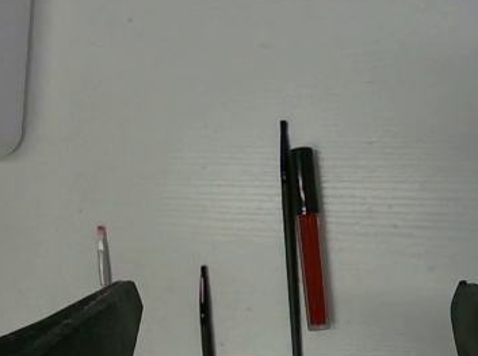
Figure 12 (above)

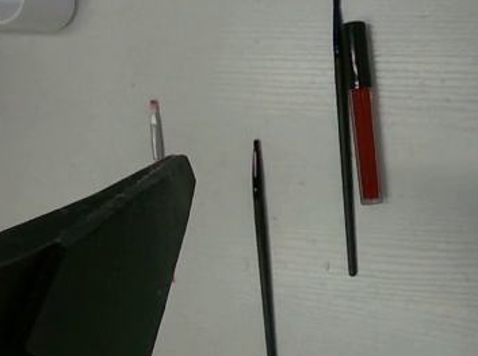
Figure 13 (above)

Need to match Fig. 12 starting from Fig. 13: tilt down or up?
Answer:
up
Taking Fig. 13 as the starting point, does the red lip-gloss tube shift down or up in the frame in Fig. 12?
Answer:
down
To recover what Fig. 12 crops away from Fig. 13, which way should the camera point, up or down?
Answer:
down
